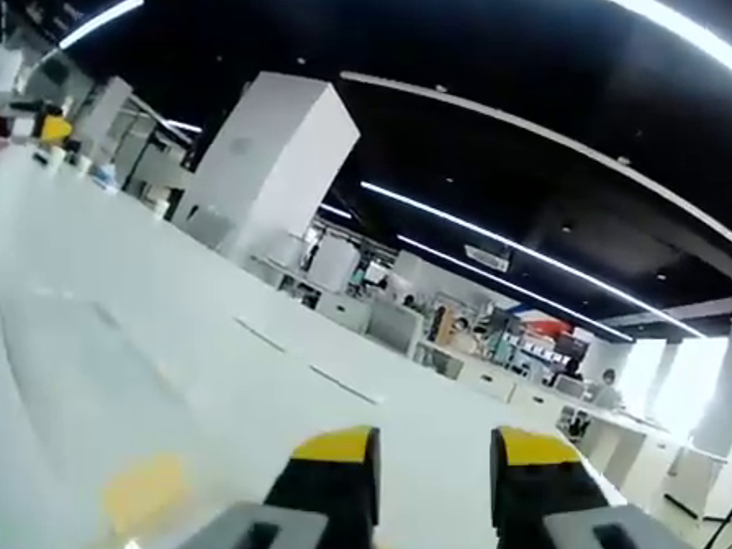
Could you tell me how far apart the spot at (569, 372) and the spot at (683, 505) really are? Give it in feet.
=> The distance is about 7.9 feet.
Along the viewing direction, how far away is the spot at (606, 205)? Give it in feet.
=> Maybe 9.5 feet.
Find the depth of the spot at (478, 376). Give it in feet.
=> Roughly 7.4 feet.
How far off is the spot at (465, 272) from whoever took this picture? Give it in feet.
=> The depth is 15.4 feet.
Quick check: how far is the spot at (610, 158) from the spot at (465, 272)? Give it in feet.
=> The distance is about 9.2 feet.
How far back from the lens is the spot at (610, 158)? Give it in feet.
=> 6.8 feet or so.
